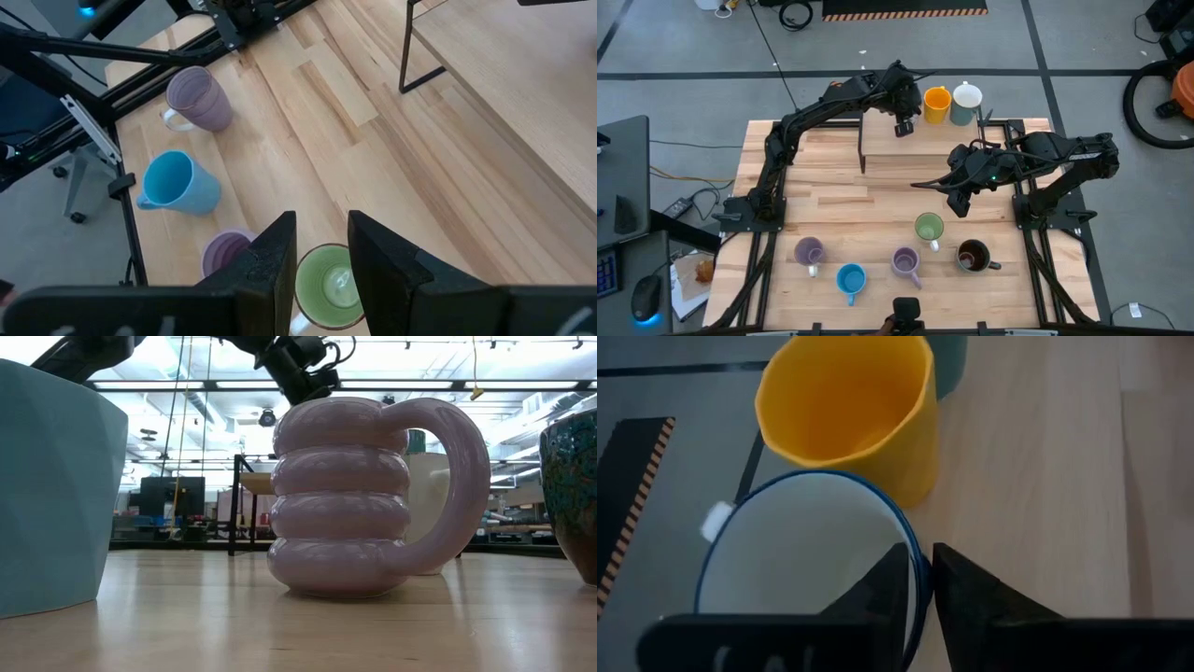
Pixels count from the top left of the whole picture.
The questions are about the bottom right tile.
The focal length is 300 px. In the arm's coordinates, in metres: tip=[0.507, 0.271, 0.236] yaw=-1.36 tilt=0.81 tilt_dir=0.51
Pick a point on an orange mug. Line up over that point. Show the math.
Orange mug: pixel (849, 401)
Where the gripper would land: (955, 593)
Error right in the picture ≈ -0.050 m
Error up in the picture ≈ 0.111 m
Picture right, in the arm's axes = (cos(yaw), sin(yaw)) = (cos(-1.36), sin(-1.36)) = (0.209, -0.978)
Picture up, in the arm's axes = (-sin(yaw), cos(yaw)) = (0.978, 0.209)
Move = error right · picture right + error up · picture up = -0.050 · (0.209, -0.978) + 0.111 · (0.978, 0.209) = (0.098, 0.072) m
New position = tip + move = (0.507, 0.271) + (0.098, 0.072) = (0.605, 0.343) m
Distance to move = √(0.098² + 0.072²) = 0.122 m
Lined up before moving (within 0.02 m)? 0.122 ≥ 0.02, so no
